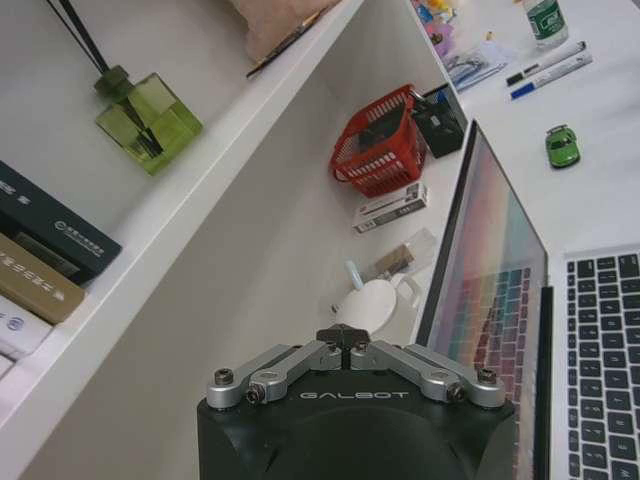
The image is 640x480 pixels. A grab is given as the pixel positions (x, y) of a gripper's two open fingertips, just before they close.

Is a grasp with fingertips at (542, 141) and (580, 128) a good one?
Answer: Yes

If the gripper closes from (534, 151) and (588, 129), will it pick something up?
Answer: Yes

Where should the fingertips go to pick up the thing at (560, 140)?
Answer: [[539, 154], [585, 138]]

